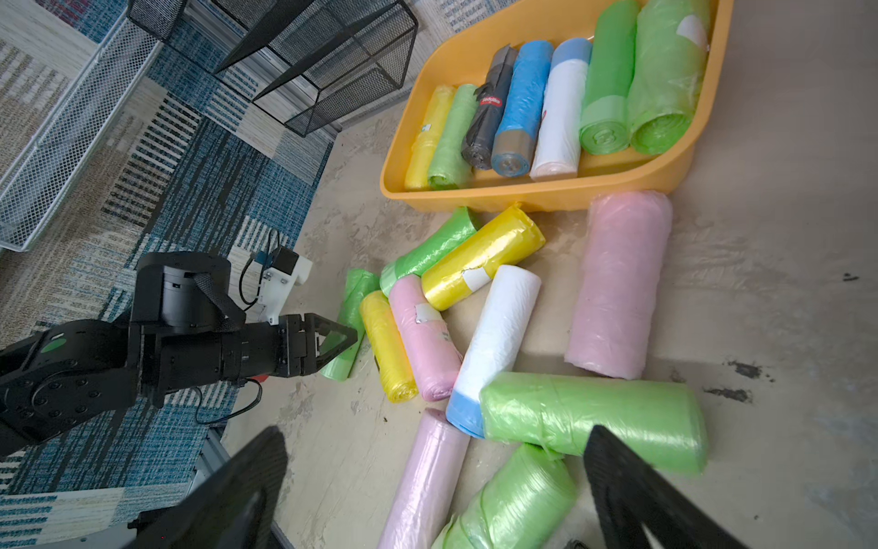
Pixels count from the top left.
Suppose the gripper picks items starting from the bottom of the frame and working up. Which of the longer light green roll at x=602, y=121 or the pink roll at x=629, y=218 does it pick first?
A. the pink roll
B. the longer light green roll
-> A
A scanner reads this picture one horizontal line at a time, beginning with the bottom line. Which of the longer light green roll at x=602, y=121 or the pink roll at x=629, y=218 does it reach first?
A. the pink roll
B. the longer light green roll
-> A
